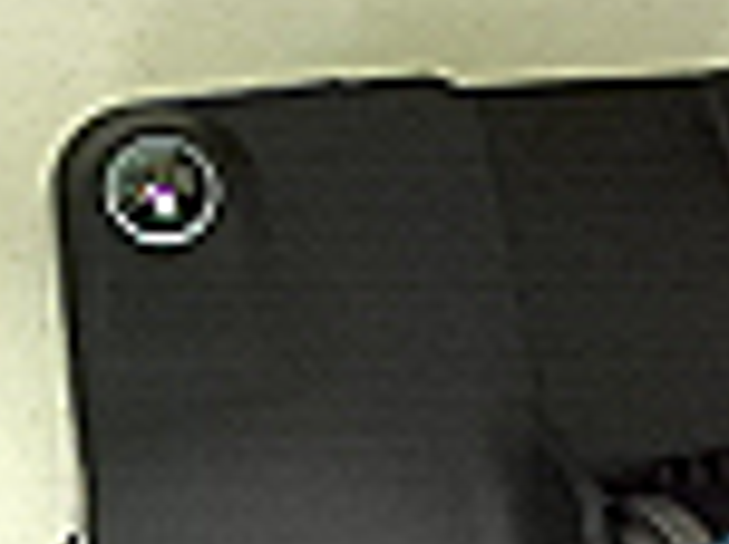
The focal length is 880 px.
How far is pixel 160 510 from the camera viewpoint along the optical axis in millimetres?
410

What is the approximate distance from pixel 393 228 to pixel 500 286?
0.063 metres

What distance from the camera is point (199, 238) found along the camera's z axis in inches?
17.38

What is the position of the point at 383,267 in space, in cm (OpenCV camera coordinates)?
(1.0, -0.2, 45.1)

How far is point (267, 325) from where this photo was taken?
0.437 metres

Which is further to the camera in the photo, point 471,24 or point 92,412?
point 471,24

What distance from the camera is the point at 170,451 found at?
1.369 ft

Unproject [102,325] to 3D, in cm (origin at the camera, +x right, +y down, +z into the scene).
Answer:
(-12.3, 2.6, 42.7)

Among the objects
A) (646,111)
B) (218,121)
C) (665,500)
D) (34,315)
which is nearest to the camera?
(665,500)

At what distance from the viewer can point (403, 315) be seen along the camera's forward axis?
0.444 m

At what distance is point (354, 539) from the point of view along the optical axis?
40.9 cm

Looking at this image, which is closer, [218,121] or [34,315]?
[218,121]

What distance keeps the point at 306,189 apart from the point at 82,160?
0.109m

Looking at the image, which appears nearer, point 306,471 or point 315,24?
point 306,471

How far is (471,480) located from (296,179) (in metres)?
0.175

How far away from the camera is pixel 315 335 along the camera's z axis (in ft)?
1.436

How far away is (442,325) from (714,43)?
569mm

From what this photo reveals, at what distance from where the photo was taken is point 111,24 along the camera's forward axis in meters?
0.750

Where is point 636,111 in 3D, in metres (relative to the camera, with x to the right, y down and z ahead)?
(0.172, -0.101, 0.550)

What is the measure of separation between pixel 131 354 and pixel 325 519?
121 millimetres

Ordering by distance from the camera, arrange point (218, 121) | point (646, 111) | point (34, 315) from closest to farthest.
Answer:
point (218, 121), point (646, 111), point (34, 315)

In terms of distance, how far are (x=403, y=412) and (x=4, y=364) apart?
0.394m

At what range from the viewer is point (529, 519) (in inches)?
16.25
